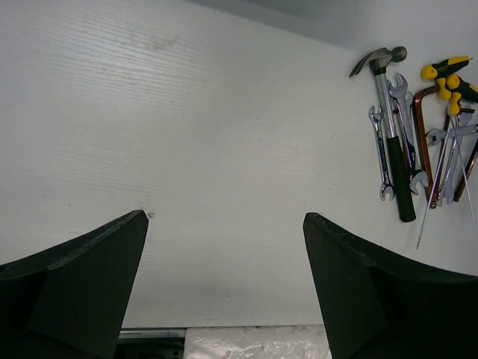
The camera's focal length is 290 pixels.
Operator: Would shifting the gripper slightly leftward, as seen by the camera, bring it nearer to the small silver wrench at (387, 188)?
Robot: no
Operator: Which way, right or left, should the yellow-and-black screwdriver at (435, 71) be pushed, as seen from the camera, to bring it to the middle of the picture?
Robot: left
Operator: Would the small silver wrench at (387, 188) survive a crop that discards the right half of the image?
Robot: no
